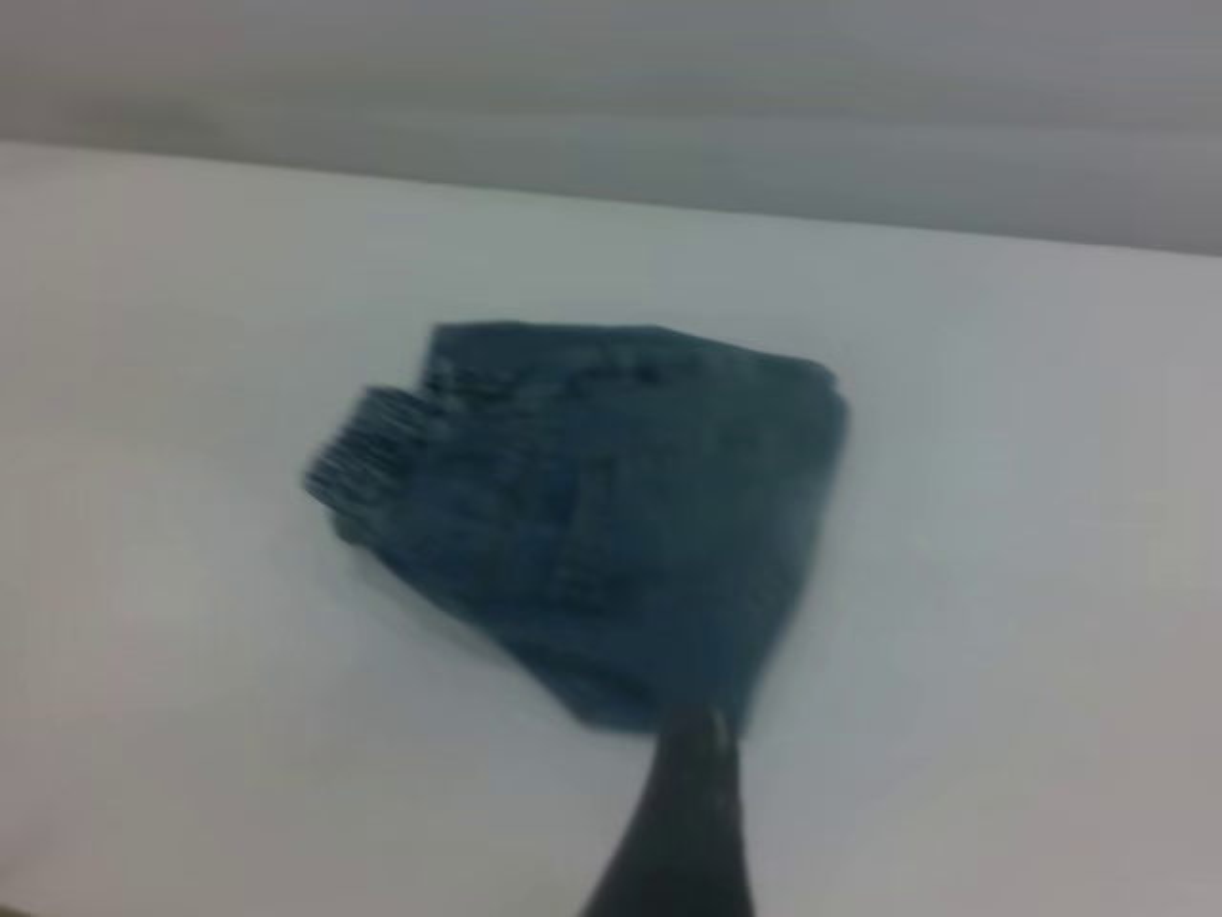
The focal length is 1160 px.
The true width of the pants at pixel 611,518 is 27.9 centimetres.
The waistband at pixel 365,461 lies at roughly 65.1 centimetres from the camera.
